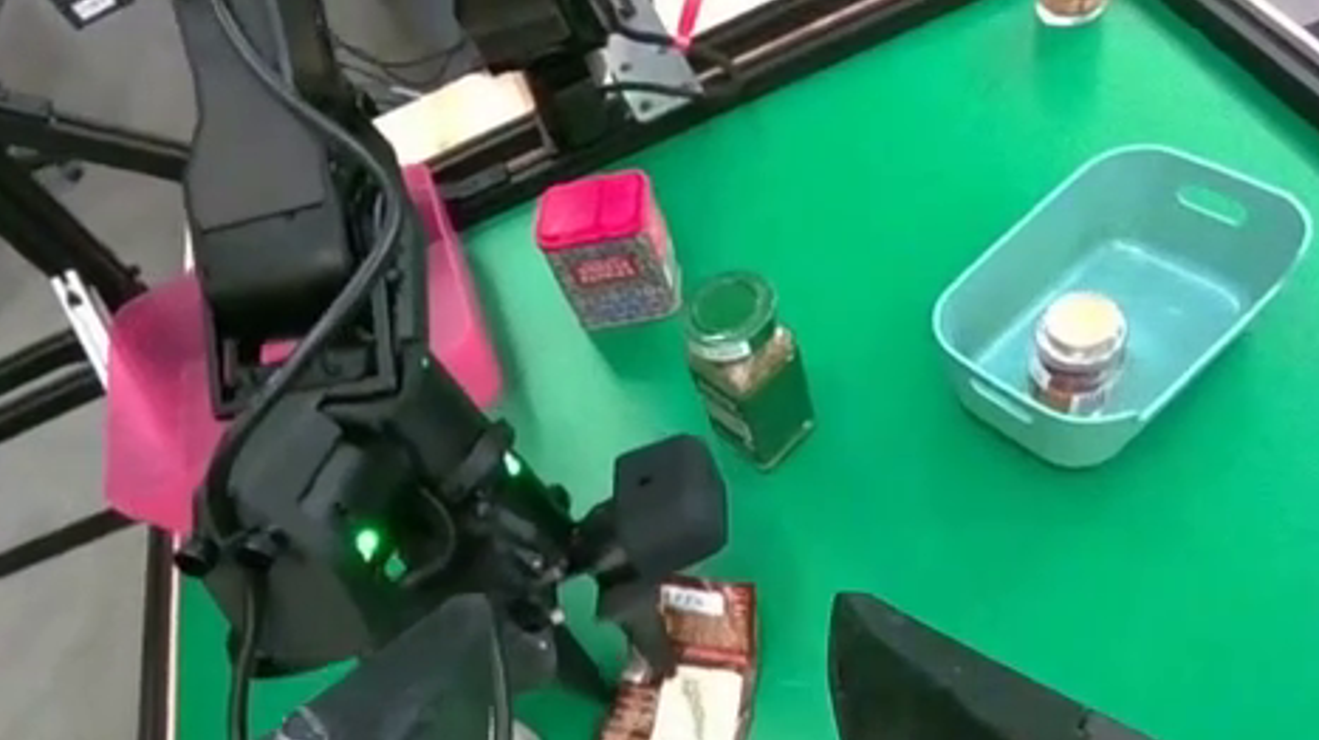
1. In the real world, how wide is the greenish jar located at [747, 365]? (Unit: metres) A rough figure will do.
Approx. 0.05 m.
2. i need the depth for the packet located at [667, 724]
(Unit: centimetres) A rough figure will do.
Approx. 43 cm.
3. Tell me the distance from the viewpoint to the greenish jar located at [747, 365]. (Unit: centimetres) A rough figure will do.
Approx. 42 cm.
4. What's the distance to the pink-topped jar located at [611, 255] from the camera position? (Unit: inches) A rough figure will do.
Approx. 21 in.
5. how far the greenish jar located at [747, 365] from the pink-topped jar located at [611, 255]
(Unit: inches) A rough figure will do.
Approx. 6 in.
